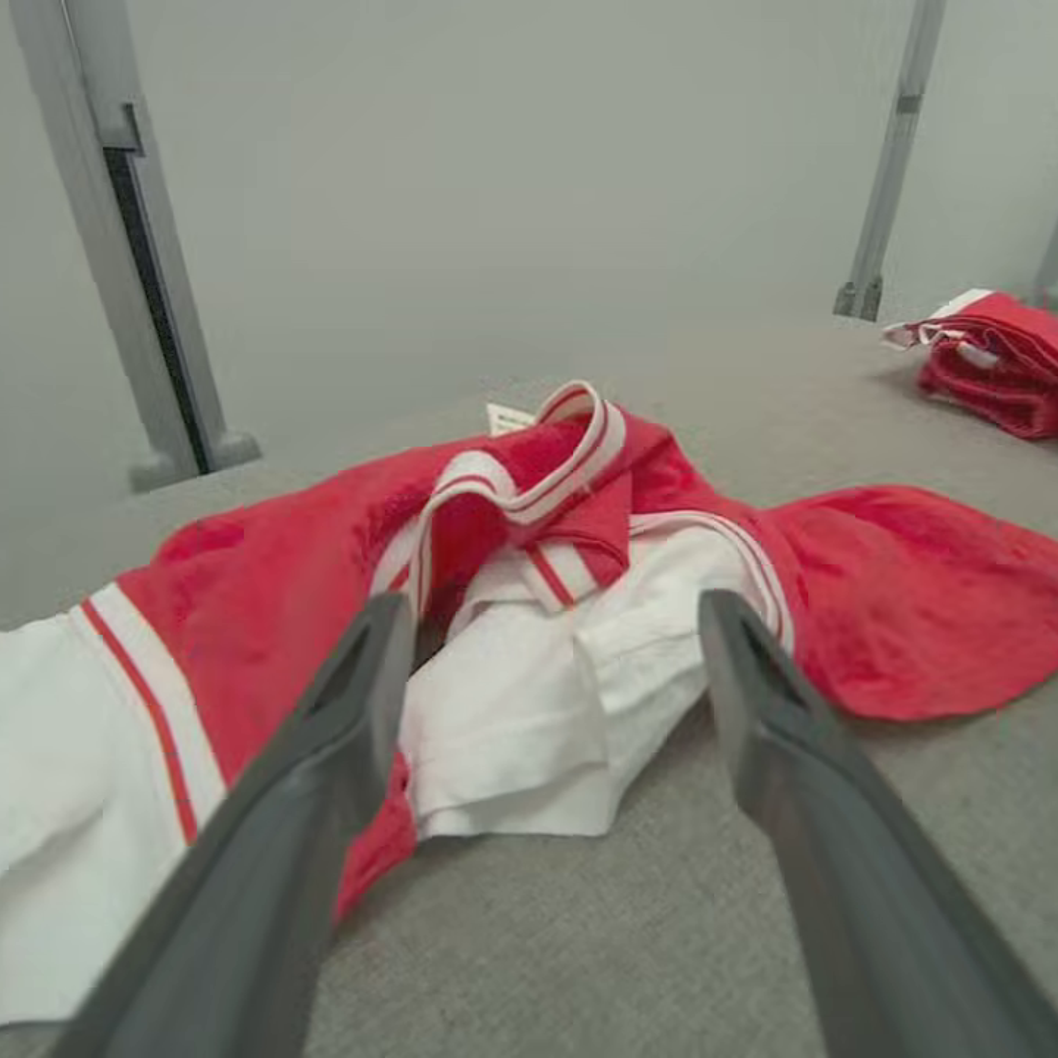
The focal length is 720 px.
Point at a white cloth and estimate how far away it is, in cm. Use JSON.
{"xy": [550, 695], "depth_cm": 19.0}
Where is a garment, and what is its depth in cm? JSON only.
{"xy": [1033, 372], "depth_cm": 37.5}
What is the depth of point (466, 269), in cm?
73.9
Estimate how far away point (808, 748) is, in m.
0.08
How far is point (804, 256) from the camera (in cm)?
105.2
